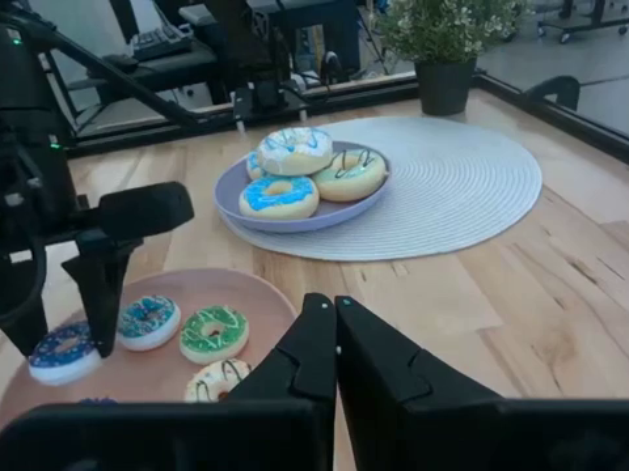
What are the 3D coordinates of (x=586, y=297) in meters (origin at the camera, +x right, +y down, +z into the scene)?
(0.194, 0.044, 0.312)

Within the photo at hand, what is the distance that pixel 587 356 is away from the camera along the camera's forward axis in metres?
0.269

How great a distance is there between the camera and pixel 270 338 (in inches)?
11.71

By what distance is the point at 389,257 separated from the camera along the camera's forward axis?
0.374m

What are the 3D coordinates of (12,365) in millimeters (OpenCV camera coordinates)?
(-235, 101, 315)

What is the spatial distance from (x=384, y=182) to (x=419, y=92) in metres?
0.292

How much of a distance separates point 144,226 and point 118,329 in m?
0.119

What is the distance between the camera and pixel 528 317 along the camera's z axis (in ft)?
0.991

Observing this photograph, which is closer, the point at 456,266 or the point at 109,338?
the point at 109,338

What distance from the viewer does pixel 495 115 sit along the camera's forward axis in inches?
24.79

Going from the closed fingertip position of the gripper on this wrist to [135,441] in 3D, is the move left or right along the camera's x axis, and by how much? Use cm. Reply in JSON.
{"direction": "left", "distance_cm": 2.0}

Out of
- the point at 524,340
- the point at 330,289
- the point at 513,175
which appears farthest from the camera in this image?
the point at 513,175

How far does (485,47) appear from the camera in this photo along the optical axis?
1.961ft

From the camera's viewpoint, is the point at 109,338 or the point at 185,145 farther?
the point at 185,145

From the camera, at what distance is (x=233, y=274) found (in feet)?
1.116

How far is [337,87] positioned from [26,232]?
2.170 ft

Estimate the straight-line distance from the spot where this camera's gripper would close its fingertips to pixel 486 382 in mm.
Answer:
195

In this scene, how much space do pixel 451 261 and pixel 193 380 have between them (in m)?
0.227

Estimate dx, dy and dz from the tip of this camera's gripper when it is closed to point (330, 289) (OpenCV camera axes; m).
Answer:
(0.008, 0.025, 0.240)

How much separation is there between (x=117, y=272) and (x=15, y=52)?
0.138m

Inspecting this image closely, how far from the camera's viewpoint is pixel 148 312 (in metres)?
0.319

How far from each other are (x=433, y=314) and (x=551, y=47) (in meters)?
4.055

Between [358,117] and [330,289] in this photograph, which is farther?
[358,117]

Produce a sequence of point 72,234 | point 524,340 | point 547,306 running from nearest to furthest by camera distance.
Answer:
point 72,234 < point 524,340 < point 547,306

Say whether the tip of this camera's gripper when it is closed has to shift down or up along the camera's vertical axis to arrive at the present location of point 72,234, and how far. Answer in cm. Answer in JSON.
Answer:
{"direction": "up", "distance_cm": 2.0}

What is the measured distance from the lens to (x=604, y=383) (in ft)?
0.830

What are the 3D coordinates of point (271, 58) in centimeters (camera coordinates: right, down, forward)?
(-6.8, -28.1, 67.1)
